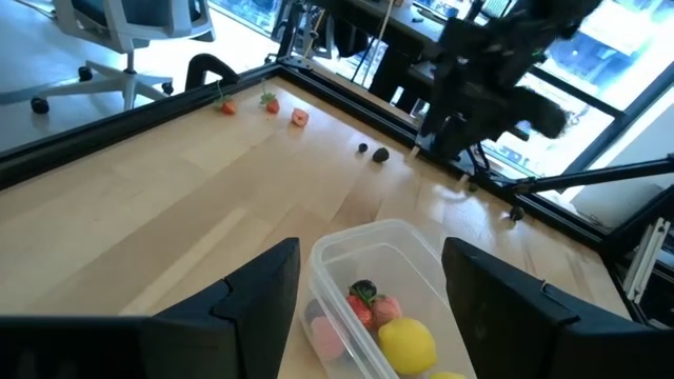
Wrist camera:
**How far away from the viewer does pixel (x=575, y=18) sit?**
Around 28.3 cm

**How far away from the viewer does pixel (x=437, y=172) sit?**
Around 65.3 cm

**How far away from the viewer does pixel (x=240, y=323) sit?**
Around 5.9 cm

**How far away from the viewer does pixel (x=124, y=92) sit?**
Around 179.1 cm

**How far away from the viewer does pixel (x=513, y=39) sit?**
Around 33.7 cm

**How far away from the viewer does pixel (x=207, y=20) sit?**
Around 170.8 cm

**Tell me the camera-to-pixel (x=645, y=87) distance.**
Around 241.0 cm

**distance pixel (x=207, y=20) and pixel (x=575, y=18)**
Around 181.7 cm

